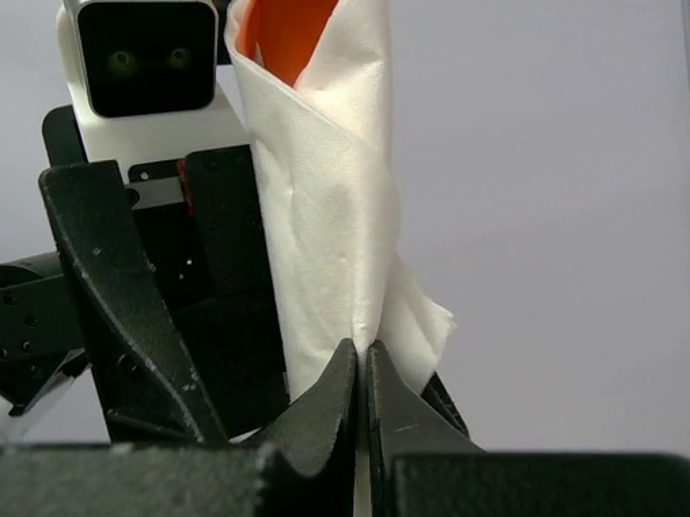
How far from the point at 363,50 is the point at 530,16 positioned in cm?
58.4

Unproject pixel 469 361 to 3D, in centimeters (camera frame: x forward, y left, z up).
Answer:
(67.5, -15.9, -13.2)

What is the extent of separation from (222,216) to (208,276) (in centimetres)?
2.1

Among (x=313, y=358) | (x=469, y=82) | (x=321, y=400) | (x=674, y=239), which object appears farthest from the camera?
(x=674, y=239)

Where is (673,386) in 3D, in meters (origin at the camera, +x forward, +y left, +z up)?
(0.751, -0.485, -0.188)

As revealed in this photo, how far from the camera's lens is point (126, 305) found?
14.3 cm

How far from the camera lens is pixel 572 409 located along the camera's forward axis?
717mm

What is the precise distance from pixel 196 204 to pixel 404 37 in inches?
19.55

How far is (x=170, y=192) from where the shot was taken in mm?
185

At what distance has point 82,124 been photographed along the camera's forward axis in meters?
0.185

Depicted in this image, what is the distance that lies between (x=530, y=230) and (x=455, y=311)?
0.467ft

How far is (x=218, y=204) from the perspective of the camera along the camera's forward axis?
0.603 feet

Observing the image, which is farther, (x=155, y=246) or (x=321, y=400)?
(x=155, y=246)

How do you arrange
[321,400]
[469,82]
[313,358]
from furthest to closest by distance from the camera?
1. [469,82]
2. [313,358]
3. [321,400]

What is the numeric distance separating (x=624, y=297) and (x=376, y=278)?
0.691 m

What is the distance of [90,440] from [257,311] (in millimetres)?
493

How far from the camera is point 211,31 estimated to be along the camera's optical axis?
0.596 feet

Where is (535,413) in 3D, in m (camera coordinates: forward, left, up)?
(0.706, -0.260, -0.211)

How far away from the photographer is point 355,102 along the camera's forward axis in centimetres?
14.6

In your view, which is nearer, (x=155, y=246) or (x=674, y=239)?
(x=155, y=246)

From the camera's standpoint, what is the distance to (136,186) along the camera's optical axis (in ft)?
0.592

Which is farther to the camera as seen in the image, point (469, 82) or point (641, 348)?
point (641, 348)

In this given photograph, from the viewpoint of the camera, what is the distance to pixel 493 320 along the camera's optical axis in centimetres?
67.7
